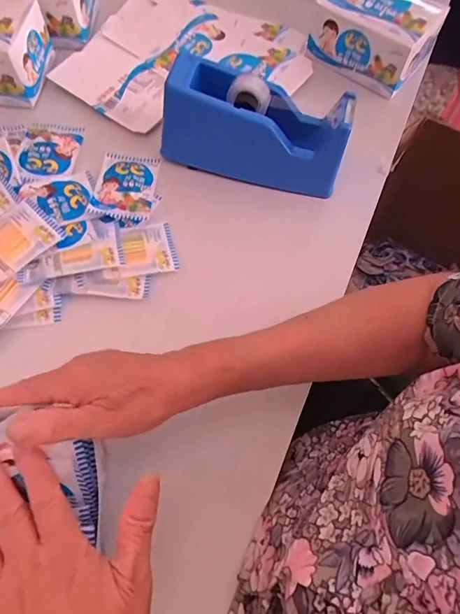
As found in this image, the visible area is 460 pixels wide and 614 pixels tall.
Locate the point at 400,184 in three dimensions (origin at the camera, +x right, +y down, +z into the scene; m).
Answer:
(0.415, -0.297, 1.032)

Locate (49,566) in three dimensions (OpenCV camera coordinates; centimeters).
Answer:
(-10.1, 14.5, 23.8)

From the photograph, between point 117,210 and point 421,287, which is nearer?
point 421,287

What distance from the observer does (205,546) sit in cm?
44.3

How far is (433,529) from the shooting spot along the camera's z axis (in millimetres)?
200

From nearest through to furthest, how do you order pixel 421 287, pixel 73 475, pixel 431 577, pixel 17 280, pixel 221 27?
pixel 431 577
pixel 73 475
pixel 421 287
pixel 17 280
pixel 221 27

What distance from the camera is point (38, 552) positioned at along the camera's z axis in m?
0.245

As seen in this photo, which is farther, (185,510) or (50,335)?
(185,510)

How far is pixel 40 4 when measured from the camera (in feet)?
1.686

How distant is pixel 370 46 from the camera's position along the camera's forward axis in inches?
20.86

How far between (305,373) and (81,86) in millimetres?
451

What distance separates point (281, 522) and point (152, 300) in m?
0.234

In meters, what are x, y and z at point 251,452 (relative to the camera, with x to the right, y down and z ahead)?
(0.024, 0.161, 0.469)

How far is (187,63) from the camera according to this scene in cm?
43.2

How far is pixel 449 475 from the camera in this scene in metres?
0.206

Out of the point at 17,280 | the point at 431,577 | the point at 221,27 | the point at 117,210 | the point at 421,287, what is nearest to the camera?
the point at 431,577

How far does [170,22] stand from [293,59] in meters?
0.193

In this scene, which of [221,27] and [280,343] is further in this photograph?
[221,27]

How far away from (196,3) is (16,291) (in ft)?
1.630

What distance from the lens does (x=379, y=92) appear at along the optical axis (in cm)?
57.5

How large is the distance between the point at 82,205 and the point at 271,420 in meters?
0.311

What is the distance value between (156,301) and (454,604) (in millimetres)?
335

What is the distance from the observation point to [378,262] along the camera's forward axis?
45.12 inches
